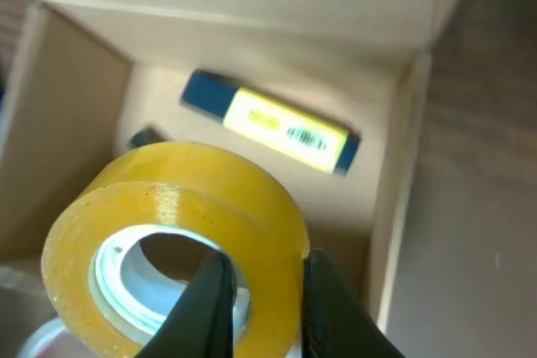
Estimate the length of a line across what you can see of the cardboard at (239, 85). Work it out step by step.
Physical size ~ 19.4 cm
Edges: (13, 66), (424, 102)
Size in the image = sqrt((424 - 13)**2 + (102 - 66)**2) = 413 px
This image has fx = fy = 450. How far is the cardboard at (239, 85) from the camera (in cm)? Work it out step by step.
Depth = focal length * physical size / size in the image = 450 * 19.4 / 413 = 21.1 cm
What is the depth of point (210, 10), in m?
0.197
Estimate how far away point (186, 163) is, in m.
0.094
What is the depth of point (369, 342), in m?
0.058
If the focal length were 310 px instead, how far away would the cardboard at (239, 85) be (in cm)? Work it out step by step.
Depth = focal length * physical size / size in the image = 310 * 19.4 / 413 = 14.6 cm
